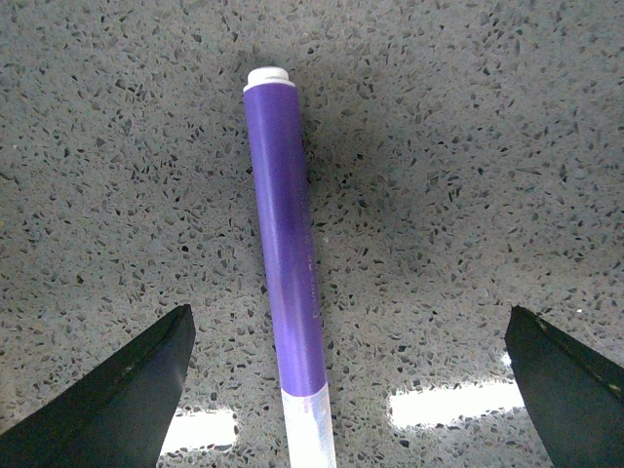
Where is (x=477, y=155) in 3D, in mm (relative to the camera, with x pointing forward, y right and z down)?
(124, 53, -27)

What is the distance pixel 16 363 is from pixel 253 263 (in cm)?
8.7

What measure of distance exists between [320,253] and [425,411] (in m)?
0.066

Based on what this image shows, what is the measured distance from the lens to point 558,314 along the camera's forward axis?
0.131 meters

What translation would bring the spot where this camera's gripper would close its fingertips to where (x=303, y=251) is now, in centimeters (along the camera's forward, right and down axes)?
(1.7, -1.1, -1.8)

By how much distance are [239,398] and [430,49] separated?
0.423 ft

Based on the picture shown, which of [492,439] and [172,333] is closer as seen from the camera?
[172,333]

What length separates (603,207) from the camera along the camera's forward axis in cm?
12.7

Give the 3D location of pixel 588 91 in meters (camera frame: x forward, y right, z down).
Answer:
(0.122, 0.088, -0.047)

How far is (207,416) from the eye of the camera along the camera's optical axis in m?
0.132

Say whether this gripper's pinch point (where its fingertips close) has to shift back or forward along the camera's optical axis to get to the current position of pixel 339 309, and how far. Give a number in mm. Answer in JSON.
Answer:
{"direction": "forward", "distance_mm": 27}

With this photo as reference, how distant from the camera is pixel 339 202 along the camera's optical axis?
0.411ft

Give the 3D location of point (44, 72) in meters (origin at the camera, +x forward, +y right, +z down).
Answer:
(0.119, -0.083, -0.052)

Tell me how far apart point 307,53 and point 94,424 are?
4.32 inches

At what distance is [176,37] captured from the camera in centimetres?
11.8

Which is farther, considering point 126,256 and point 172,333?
point 126,256

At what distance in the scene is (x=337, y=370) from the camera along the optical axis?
131 millimetres

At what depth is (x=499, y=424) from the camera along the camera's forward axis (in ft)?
0.439

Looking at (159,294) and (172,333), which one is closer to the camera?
(172,333)

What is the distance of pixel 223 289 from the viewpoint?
12.8 centimetres

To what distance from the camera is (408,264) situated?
12.8cm

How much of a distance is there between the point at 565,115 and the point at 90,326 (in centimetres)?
16.9

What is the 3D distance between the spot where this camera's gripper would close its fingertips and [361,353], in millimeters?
34

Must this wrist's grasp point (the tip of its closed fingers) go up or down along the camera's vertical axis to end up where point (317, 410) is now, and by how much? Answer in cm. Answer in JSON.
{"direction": "down", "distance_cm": 3.4}
